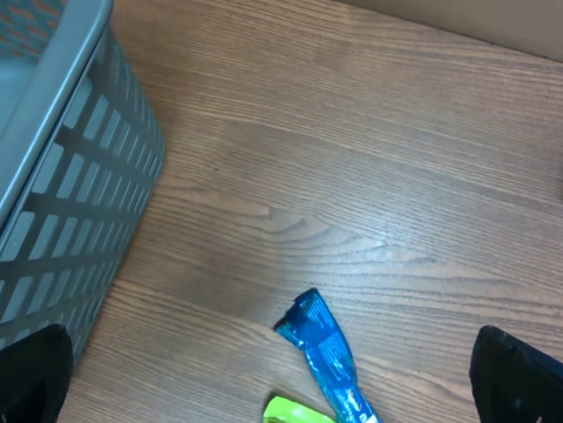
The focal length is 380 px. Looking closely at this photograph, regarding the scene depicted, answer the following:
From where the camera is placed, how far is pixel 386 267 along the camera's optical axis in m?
0.418

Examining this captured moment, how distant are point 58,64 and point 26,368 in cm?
12.5

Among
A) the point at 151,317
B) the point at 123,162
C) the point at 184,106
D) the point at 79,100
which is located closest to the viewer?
the point at 79,100

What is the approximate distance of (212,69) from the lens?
439 millimetres

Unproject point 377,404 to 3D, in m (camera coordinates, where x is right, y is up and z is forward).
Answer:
(0.100, -0.203, 0.402)

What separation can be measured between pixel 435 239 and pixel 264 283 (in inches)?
7.62

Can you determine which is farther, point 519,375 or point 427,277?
point 427,277

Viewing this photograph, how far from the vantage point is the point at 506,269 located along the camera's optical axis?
42.1cm

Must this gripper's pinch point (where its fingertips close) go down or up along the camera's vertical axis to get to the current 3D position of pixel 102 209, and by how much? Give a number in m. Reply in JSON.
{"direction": "up", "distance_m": 0.035}

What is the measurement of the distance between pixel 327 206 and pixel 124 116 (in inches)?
9.25

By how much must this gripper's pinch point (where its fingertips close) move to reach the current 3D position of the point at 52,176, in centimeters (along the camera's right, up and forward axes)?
(-12.0, 5.3, 10.6)

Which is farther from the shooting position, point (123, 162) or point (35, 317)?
point (123, 162)

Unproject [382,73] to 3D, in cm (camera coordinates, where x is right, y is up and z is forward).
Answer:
(11.6, 15.9, 44.3)

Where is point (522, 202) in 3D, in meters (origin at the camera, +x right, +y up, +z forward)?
(0.267, 0.010, 0.430)

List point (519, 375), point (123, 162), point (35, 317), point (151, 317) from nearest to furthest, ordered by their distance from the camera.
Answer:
point (519, 375), point (35, 317), point (123, 162), point (151, 317)

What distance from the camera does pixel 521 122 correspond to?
0.440 metres

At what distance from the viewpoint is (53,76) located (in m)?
0.150

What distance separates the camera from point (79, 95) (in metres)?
0.199

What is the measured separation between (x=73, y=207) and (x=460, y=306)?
385 mm

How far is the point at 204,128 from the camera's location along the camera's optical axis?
0.431 meters

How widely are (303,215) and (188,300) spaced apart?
0.510 feet

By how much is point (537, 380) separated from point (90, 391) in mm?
442

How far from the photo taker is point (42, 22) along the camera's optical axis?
0.338 m

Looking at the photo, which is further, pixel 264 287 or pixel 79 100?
pixel 264 287

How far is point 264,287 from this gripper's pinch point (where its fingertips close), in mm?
321

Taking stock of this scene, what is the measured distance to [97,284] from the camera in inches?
13.42

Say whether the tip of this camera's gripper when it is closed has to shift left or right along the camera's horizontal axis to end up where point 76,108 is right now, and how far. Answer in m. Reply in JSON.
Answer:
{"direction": "left", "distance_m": 0.106}
